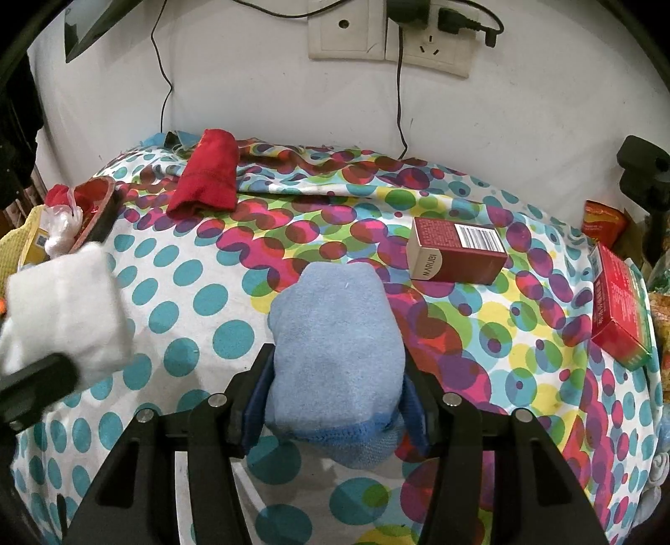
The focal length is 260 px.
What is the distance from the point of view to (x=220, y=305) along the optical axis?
0.15 m

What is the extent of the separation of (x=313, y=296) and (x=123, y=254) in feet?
0.66

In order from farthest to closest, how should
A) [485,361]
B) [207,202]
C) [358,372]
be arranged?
[207,202] > [485,361] > [358,372]

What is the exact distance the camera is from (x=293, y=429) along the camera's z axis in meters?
0.08

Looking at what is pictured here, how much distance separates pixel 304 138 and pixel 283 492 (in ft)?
1.11

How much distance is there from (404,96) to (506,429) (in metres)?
0.28

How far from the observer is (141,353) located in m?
0.12

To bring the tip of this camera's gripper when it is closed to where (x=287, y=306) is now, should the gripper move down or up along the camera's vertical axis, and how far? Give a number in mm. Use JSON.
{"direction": "up", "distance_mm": 27}

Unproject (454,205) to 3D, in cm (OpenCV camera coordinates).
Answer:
(9.4, -6.2, 18.0)

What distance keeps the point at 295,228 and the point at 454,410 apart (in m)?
0.16

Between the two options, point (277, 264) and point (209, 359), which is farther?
point (277, 264)

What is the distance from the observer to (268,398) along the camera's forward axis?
0.09m

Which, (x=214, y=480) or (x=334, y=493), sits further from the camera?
(x=334, y=493)

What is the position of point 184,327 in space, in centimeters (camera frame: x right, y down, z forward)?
(-9.1, 2.6, 13.5)

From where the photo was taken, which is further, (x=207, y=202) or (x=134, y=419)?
(x=207, y=202)

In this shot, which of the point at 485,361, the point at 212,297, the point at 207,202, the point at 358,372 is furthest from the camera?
the point at 207,202

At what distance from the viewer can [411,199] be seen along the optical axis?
186 millimetres

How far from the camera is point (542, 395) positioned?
0.10m

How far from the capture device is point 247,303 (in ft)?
0.48

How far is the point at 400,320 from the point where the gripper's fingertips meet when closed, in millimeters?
40

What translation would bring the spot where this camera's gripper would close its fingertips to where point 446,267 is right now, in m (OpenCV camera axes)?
(0.066, -0.047, 0.016)

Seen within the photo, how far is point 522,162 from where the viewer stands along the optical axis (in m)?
0.20

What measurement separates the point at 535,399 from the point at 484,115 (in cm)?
25.3

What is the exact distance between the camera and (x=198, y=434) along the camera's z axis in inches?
2.29

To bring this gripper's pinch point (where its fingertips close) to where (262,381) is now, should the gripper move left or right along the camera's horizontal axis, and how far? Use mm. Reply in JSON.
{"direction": "left", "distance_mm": 28}

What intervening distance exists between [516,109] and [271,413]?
12.28 inches

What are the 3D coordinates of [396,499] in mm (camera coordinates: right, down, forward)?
(27, 93, 81)
